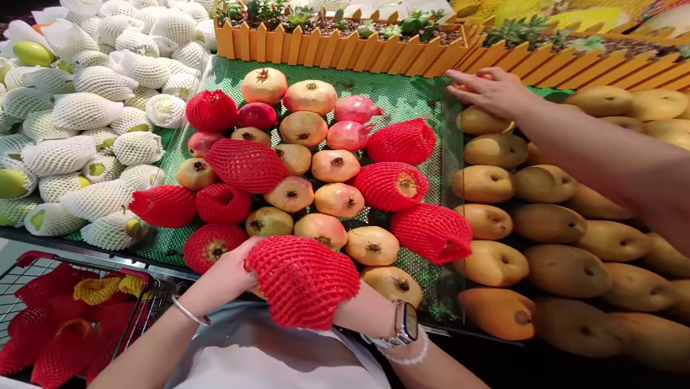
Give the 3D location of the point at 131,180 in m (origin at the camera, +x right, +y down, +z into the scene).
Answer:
(-0.382, -0.028, 0.396)

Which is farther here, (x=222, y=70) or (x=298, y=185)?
(x=222, y=70)

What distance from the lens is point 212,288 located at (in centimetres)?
28.2

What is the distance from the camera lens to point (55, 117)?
0.320 metres

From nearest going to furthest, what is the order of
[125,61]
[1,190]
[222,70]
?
[1,190]
[125,61]
[222,70]

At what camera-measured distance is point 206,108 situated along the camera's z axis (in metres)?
0.400

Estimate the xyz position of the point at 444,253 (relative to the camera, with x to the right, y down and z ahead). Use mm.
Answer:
(124, 105, 453)

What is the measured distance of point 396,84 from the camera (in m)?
0.644

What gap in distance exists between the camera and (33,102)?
1.023 feet

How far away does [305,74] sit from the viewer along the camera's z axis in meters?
0.592

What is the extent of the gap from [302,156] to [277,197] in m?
0.111

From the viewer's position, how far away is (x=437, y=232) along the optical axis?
446 millimetres

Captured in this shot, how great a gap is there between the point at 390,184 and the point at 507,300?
254 mm

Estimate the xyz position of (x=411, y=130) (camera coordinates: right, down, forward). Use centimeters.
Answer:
(10.2, -13.9, 49.0)

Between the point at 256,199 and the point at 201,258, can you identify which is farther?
the point at 256,199

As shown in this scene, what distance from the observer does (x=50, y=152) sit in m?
0.313

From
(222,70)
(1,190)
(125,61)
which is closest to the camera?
(1,190)

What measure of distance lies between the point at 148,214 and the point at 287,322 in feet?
0.837

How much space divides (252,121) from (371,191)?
267 millimetres

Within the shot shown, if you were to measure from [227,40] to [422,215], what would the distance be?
600mm

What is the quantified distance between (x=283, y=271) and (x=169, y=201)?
0.222 meters

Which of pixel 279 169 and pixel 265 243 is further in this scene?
pixel 279 169

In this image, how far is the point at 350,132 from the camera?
1.657 feet
